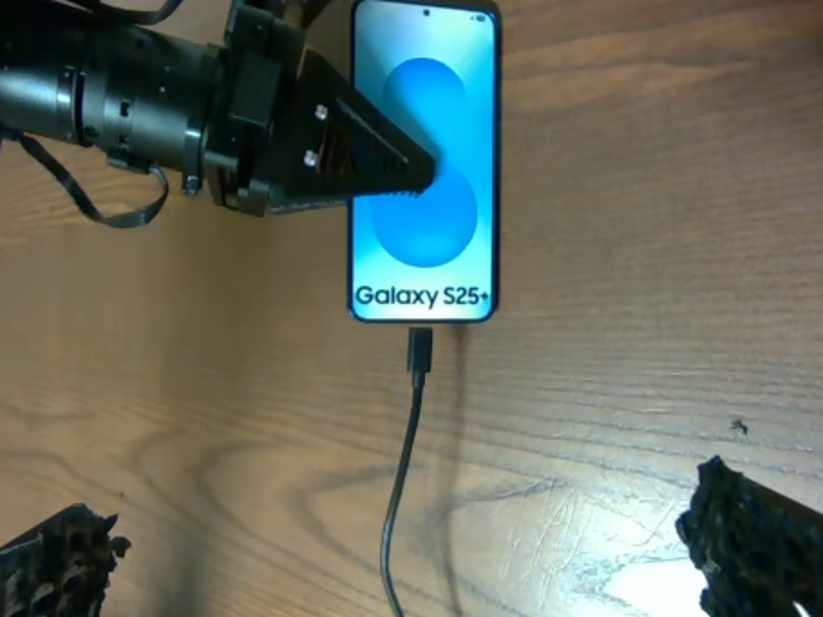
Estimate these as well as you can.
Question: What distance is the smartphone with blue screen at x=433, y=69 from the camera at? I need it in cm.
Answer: 29.1

